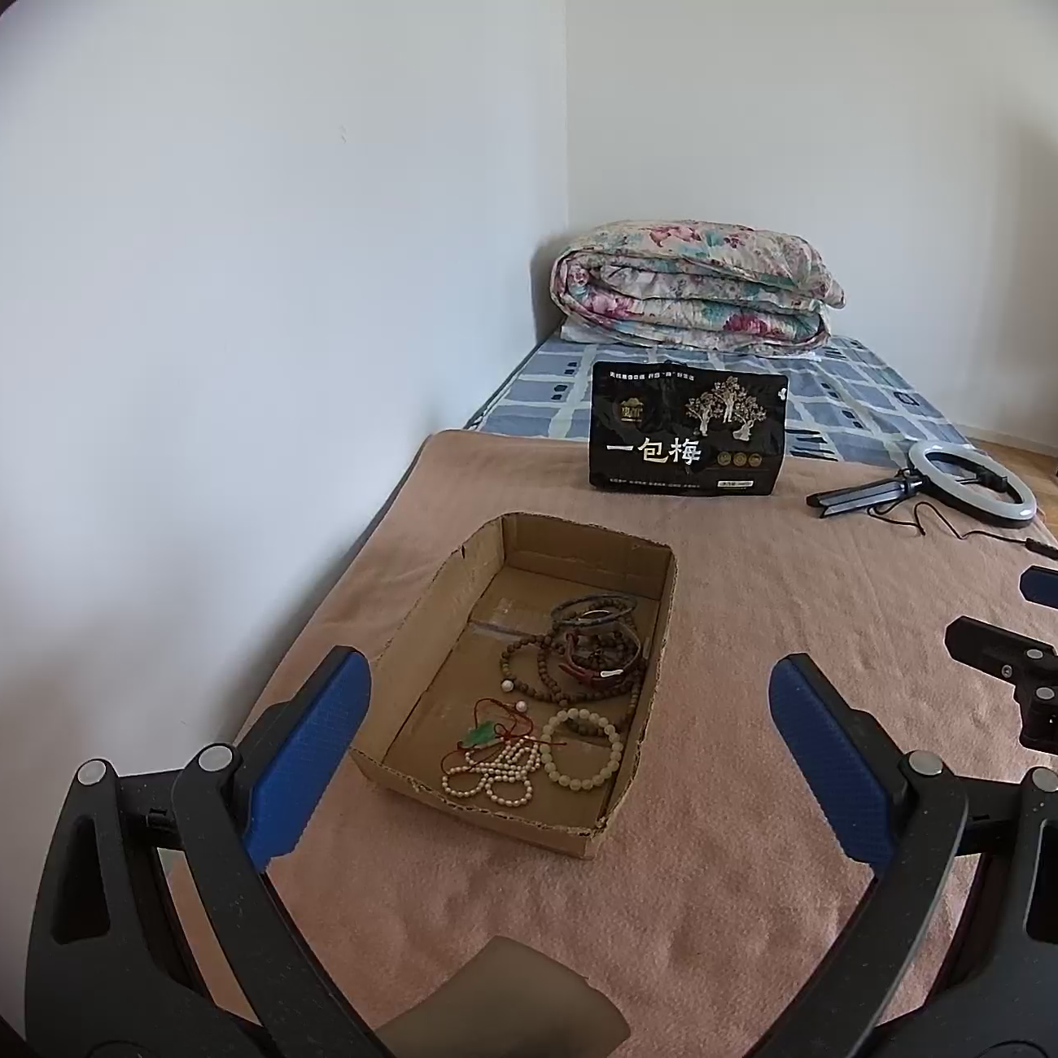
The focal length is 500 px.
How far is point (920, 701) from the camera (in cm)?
32.1
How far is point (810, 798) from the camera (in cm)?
27.1
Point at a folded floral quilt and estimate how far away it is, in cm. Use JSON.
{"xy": [694, 281], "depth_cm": 108.5}
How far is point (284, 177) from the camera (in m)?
0.31
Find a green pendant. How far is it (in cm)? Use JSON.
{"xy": [487, 733], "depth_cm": 31.8}
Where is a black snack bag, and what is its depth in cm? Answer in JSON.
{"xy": [690, 428], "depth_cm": 55.8}
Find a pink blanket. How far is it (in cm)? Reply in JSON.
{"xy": [767, 587], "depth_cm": 45.3}
